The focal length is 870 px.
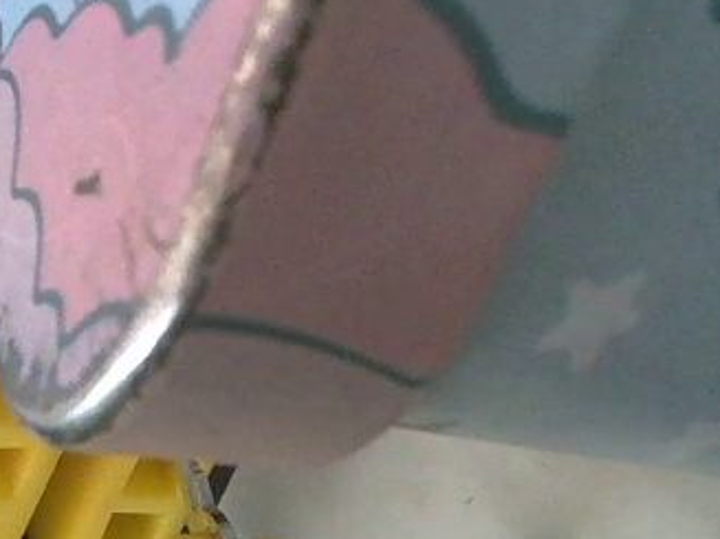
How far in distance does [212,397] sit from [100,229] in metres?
0.012

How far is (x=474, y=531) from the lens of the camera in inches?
5.39

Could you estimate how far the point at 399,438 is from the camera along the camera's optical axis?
0.500 feet

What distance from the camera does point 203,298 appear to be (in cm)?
4.2

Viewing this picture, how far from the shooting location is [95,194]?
1.93 inches

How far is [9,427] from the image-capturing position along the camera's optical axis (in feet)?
0.320

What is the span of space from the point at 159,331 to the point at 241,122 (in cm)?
1.2

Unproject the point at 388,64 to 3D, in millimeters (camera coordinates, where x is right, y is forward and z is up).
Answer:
(1, 40, 9)

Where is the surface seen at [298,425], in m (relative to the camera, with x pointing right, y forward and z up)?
(-0.004, 0.052, -0.009)

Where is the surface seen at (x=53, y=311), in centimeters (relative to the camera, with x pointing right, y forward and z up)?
(-1.9, 5.1, -0.3)

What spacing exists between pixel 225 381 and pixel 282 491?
14.0 cm

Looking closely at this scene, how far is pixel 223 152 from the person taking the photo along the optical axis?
4.0 centimetres

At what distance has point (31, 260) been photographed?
5.5 cm

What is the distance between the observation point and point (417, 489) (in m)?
0.148

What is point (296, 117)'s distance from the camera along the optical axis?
1.56 inches
